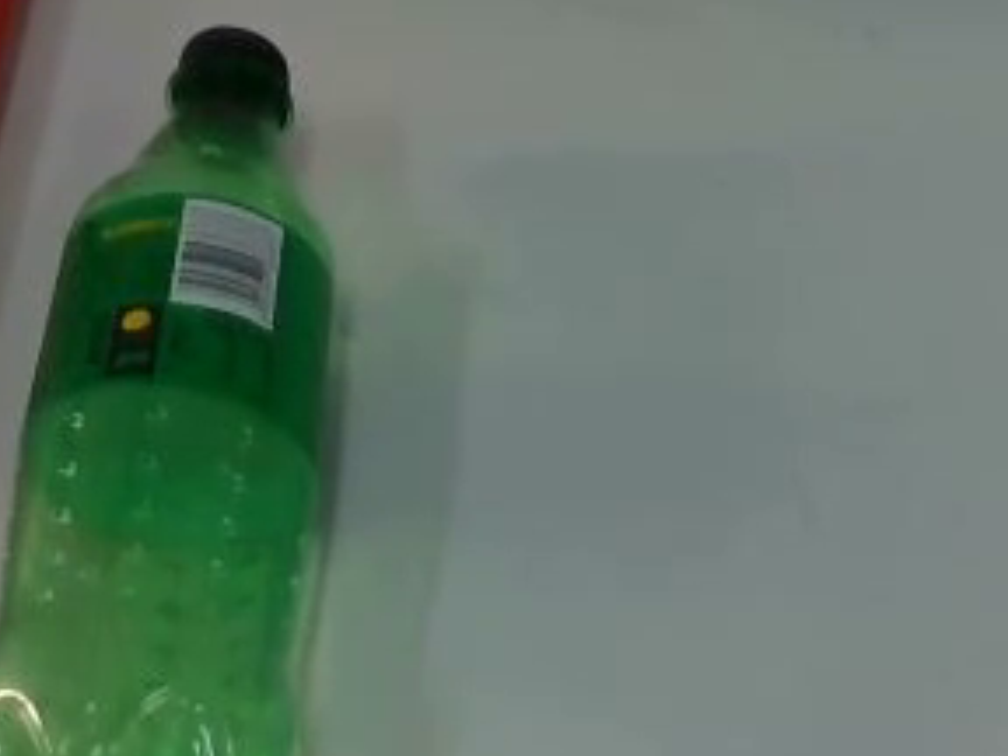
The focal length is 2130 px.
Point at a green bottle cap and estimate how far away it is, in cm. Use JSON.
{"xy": [236, 68], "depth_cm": 56.0}
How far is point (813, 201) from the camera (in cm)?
57.4
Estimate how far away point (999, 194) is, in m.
0.57
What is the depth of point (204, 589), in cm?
43.9
